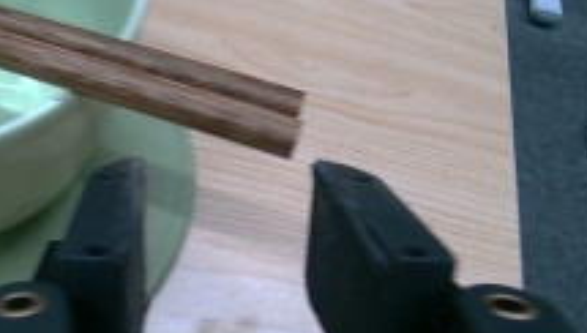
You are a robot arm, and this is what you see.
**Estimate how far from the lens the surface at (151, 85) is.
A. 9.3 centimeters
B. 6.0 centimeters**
A. 9.3 centimeters

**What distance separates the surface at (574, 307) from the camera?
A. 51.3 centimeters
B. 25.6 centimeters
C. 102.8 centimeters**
C. 102.8 centimeters

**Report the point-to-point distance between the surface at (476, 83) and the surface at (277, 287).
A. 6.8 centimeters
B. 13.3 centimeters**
B. 13.3 centimeters

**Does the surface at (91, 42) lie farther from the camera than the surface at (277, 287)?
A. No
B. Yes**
A. No

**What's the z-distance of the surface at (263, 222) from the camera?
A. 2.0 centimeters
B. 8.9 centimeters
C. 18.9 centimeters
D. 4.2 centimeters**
C. 18.9 centimeters

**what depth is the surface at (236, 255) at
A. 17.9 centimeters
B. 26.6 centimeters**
A. 17.9 centimeters

